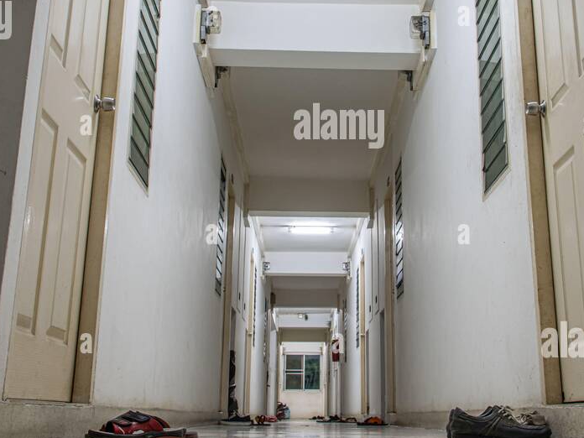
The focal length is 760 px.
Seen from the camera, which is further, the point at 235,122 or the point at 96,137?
the point at 235,122

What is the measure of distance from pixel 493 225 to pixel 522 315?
25.9 inches

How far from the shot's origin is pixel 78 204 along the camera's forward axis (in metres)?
3.35

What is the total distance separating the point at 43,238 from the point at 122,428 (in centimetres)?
77

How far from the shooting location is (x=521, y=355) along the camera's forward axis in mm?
3580

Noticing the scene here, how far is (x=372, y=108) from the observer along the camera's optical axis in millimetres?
8193

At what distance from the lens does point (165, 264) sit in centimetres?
494

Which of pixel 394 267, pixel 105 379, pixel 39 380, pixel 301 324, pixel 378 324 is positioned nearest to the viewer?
pixel 39 380

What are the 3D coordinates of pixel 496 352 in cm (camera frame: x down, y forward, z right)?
(71, 402, 108)

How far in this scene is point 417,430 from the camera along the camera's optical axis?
5.62m

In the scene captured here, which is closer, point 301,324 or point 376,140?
point 376,140

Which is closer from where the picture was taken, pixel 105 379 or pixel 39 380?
pixel 39 380

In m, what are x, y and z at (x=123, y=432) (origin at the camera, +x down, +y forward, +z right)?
(0.77, 2.84, -0.60)

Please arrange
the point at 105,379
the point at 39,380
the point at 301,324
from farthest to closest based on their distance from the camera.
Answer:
the point at 301,324 > the point at 105,379 > the point at 39,380

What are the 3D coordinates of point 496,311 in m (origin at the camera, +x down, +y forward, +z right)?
(0.49, 4.02, 1.09)

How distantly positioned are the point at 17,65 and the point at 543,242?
7.57 ft

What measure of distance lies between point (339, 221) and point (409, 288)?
5.47 meters

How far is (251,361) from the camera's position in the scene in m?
13.3

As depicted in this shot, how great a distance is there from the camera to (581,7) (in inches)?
115

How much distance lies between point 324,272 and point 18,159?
43.9ft

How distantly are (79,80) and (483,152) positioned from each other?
227 cm

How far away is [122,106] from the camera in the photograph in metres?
3.76

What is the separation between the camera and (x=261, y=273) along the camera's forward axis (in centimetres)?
1515
